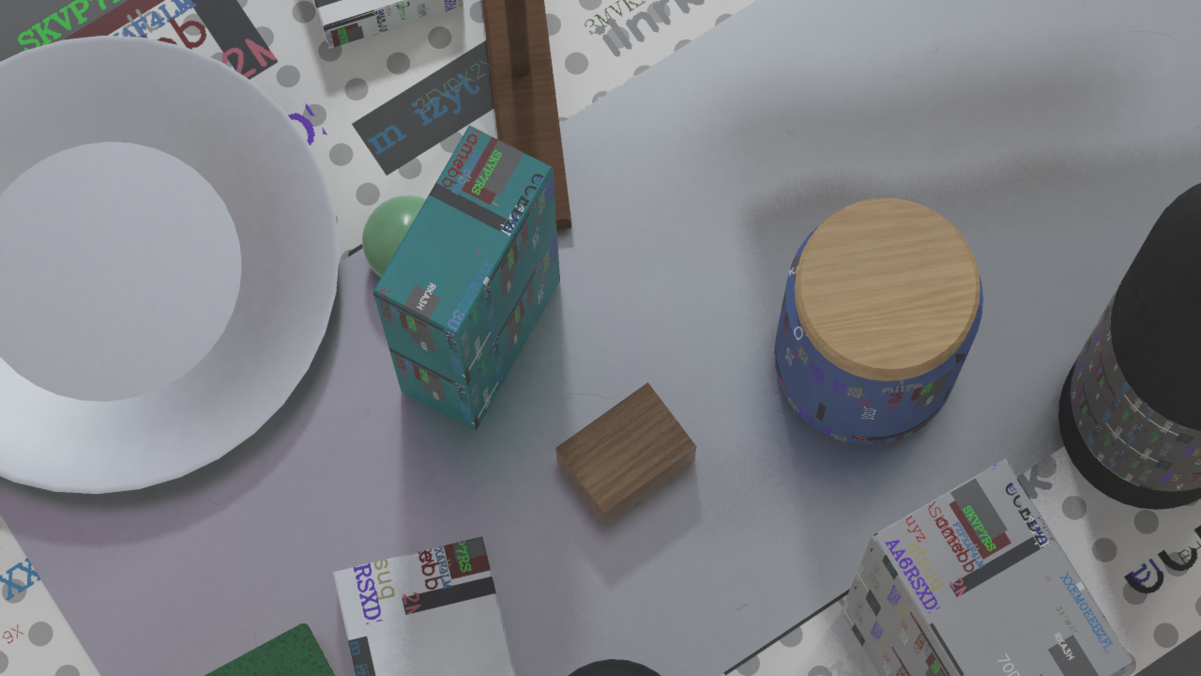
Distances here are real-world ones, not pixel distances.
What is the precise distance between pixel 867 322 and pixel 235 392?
30.6 cm

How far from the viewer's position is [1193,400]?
1220mm

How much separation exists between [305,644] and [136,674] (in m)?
0.086

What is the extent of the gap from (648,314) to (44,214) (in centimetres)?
29.2

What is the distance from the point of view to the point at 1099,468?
138.0cm

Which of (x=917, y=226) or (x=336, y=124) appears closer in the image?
(x=917, y=226)

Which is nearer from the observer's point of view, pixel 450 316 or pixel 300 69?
pixel 450 316

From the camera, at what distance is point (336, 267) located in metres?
1.417

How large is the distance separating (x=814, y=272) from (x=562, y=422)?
17.1cm

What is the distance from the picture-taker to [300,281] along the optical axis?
1.421 meters

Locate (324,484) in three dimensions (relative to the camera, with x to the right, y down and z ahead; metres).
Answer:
(-0.129, 0.068, 1.411)

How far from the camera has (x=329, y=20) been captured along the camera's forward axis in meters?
1.440

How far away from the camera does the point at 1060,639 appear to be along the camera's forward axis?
1211mm

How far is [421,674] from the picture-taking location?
1360 mm

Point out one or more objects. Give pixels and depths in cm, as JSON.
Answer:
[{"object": "box", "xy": [471, 277], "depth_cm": 125.7}, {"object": "jar", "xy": [877, 320], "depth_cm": 130.0}]

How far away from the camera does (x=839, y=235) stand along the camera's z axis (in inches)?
51.59

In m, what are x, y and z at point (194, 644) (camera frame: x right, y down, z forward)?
(-0.186, 0.141, 1.392)

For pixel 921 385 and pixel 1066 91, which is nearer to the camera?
pixel 921 385
